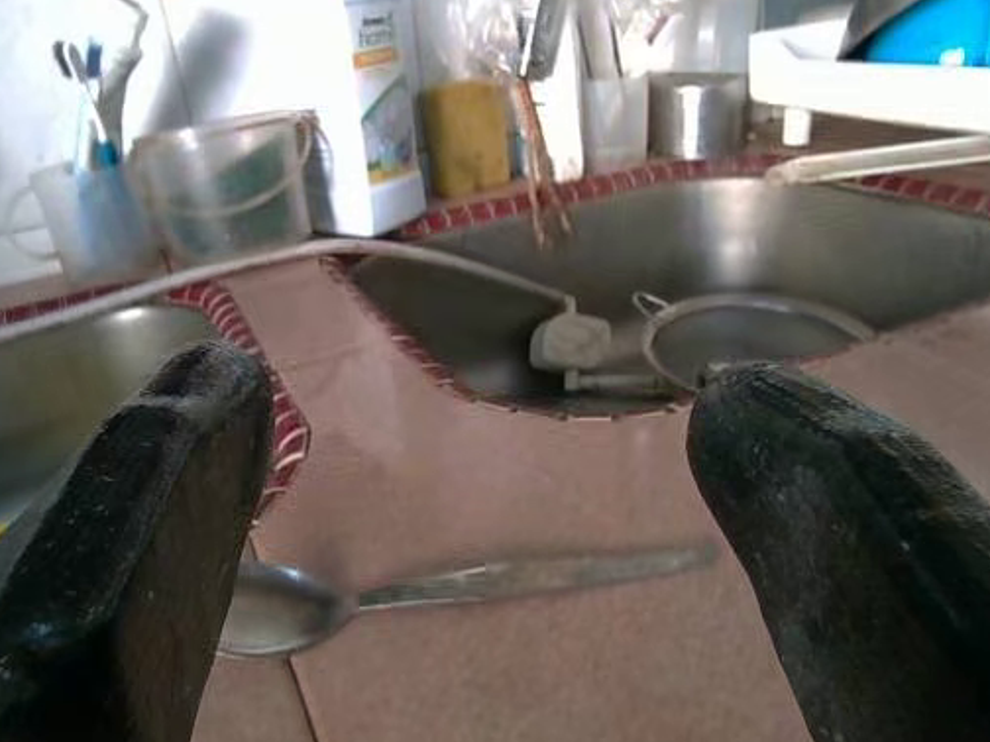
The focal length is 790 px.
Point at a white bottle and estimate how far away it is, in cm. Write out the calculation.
Position in the image: (368, 191)
Edges: (300, 71), (402, 62)
Size in the image = sqrt((402 - 300)**2 + (71 - 62)**2) = 102 px
Real size ~ 7.3 cm
Distance from the camera = focal length * real size / size in the image = 790 * 7.3 / 102 = 56.5 cm
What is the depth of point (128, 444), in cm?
7.2
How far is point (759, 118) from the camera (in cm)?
71.8
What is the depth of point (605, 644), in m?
0.21
